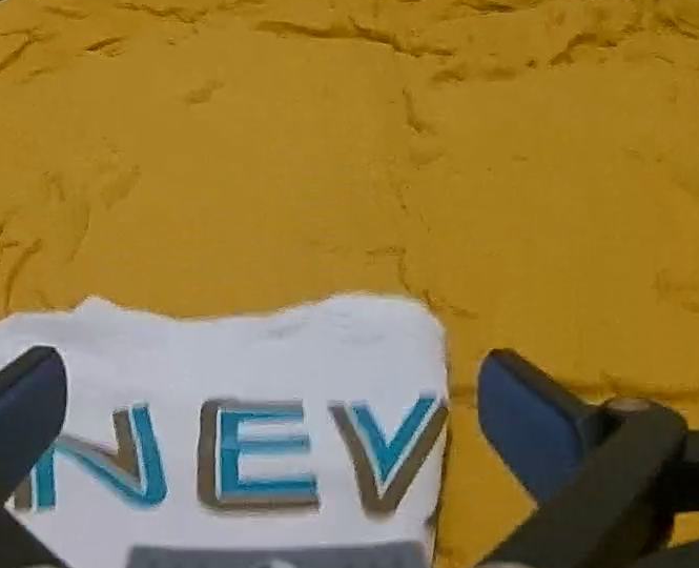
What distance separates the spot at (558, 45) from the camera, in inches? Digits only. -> 39.9
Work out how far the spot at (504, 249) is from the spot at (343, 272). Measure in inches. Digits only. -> 4.8
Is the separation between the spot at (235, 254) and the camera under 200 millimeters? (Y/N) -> N
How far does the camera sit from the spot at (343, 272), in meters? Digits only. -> 0.563
